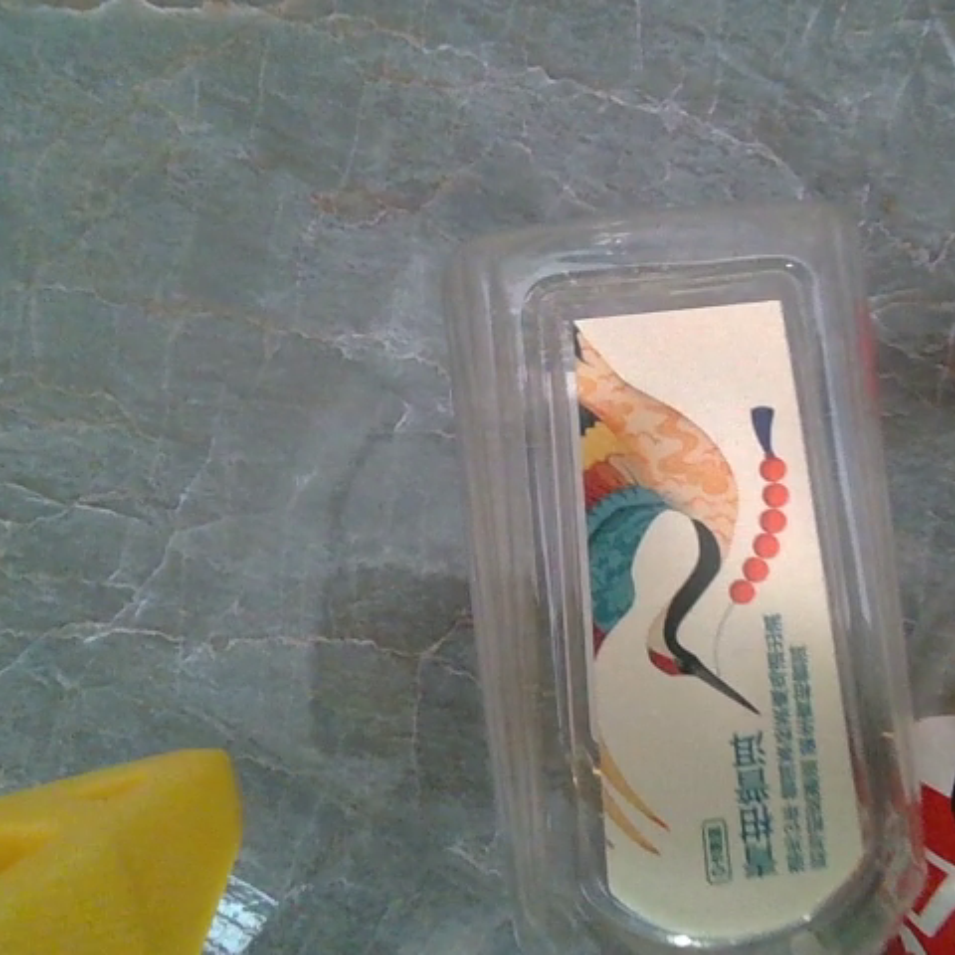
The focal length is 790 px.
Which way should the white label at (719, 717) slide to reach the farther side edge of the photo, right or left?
left
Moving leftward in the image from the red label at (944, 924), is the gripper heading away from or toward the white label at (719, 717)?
toward
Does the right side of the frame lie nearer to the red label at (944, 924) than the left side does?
yes
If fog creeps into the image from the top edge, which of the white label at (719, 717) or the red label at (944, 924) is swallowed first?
the white label
